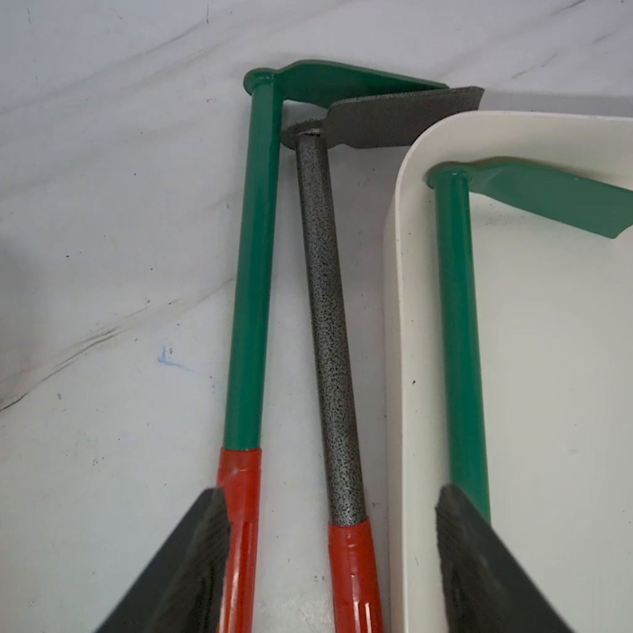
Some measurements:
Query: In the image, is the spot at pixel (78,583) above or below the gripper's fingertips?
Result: below
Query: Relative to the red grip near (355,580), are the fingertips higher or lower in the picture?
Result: higher
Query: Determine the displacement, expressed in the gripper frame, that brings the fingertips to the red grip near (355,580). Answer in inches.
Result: 1.0 in right / 6.3 in down / 2.7 in forward
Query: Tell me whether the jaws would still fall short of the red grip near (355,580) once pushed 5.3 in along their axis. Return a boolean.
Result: false
